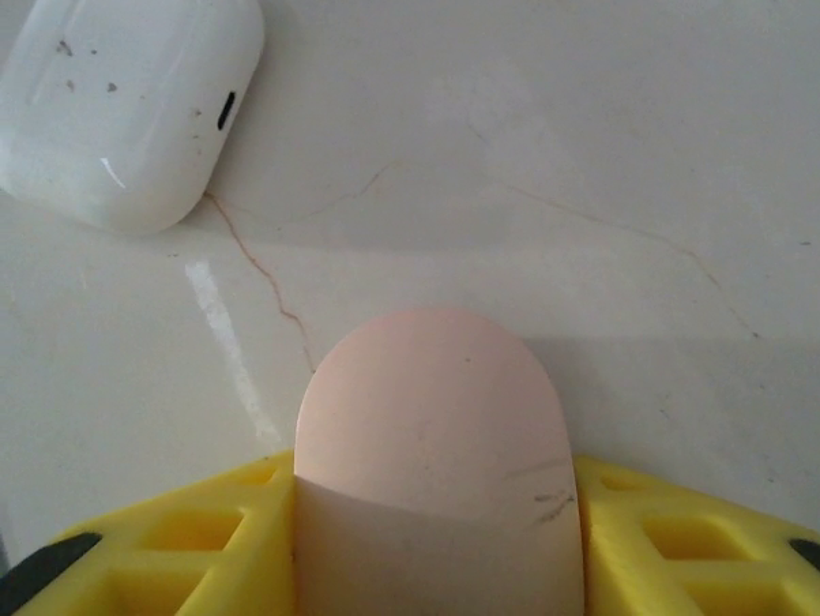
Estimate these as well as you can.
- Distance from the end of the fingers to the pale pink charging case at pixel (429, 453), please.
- Approximately 2.5 centimeters.
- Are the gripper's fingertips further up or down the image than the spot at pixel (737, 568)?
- The gripper's fingertips are further up in the image.
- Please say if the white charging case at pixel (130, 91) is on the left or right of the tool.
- It's left for the white charging case at pixel (130, 91).
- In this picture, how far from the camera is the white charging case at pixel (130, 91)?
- Its depth is about 10.0 centimeters.
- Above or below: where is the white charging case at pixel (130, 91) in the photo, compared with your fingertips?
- The white charging case at pixel (130, 91) appears above the fingertips in the photo.
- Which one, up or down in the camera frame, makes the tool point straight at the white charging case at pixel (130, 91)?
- Move up in the image.
